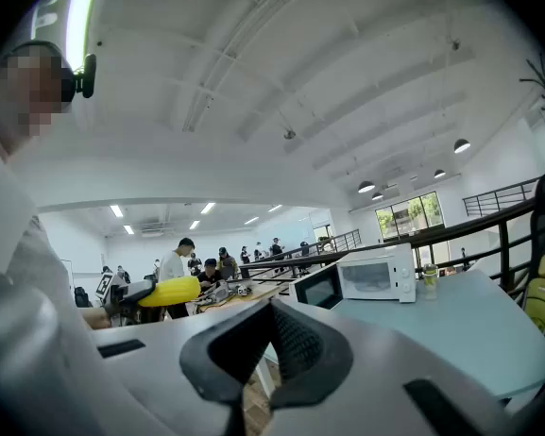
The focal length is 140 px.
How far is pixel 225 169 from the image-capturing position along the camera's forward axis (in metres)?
2.46

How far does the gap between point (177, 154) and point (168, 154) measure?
0.437ft

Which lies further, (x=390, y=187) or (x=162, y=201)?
(x=390, y=187)

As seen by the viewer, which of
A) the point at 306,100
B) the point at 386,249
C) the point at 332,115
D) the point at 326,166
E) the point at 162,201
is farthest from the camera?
the point at 326,166

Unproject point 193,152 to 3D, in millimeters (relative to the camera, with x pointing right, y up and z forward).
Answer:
(-1316, 1104, 2104)

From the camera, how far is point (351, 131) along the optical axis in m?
3.23

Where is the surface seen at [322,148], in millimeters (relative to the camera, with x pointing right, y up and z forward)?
(1440, 2024, 3808)

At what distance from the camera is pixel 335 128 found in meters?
3.10

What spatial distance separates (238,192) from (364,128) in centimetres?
369.6

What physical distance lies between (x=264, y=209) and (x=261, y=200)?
268.8 cm

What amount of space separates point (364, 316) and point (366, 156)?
524.8 cm

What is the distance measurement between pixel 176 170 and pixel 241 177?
115.0 cm

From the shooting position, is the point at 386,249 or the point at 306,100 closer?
the point at 386,249

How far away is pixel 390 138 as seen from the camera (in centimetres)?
329.6

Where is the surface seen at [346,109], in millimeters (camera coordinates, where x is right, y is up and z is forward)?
(1571, 2353, 2481)

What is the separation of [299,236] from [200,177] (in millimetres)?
4060

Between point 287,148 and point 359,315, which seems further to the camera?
point 287,148

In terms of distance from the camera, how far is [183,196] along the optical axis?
1870mm

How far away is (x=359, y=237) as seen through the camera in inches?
220.60

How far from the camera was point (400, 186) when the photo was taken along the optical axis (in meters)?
4.73

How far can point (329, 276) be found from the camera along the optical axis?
73.8 cm

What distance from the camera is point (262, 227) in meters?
5.84

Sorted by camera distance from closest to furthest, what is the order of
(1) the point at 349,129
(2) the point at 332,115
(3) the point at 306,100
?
(3) the point at 306,100, (2) the point at 332,115, (1) the point at 349,129
